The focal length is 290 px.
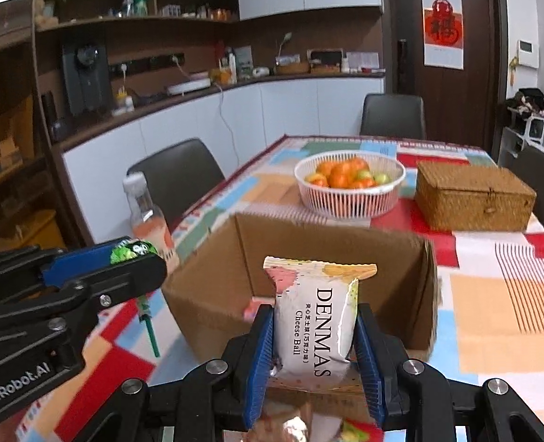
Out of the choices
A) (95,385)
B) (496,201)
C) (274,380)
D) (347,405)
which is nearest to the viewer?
(274,380)

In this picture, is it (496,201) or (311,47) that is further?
(311,47)

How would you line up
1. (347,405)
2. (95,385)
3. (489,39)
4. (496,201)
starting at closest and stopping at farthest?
1. (347,405)
2. (95,385)
3. (496,201)
4. (489,39)

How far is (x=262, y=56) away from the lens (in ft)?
7.05

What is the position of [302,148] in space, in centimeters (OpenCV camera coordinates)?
(11.4, -27.8, 108.7)

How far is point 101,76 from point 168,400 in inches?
63.37

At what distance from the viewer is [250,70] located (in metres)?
2.14

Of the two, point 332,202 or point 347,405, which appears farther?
point 332,202

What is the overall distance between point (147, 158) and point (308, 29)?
5.720ft

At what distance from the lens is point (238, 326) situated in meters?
0.21

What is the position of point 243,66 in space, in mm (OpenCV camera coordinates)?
(-287, -1325, 2251)

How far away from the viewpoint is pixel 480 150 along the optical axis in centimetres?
93.2

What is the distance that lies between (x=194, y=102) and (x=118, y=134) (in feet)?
1.70

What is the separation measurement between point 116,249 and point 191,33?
7.327 ft

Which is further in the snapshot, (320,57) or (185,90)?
(320,57)

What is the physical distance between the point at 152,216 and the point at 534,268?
68.5cm

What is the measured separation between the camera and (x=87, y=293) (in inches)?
3.56

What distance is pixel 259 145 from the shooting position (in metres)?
2.13

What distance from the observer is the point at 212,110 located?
5.078 ft

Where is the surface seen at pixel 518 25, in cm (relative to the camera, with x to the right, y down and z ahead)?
(173.2, -152.4, 118.6)

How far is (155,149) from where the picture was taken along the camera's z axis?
121.4 centimetres

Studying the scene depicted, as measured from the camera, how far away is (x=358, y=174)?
64.7 centimetres

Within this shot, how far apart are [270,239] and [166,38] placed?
1909mm
